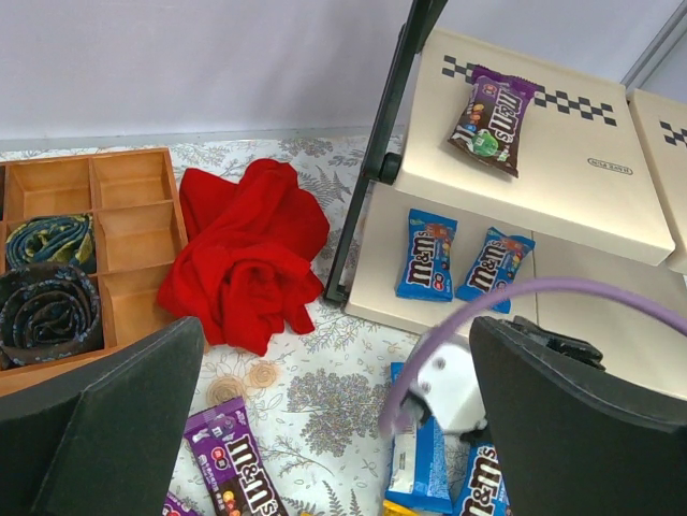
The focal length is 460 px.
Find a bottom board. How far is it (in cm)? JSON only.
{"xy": [655, 359], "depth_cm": 55.7}
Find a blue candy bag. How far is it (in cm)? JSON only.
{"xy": [424, 284], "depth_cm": 52.9}
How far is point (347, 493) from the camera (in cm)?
43.0
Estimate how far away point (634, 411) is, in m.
0.071
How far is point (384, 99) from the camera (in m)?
0.371
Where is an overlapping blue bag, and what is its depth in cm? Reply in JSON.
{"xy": [418, 488], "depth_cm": 43.2}
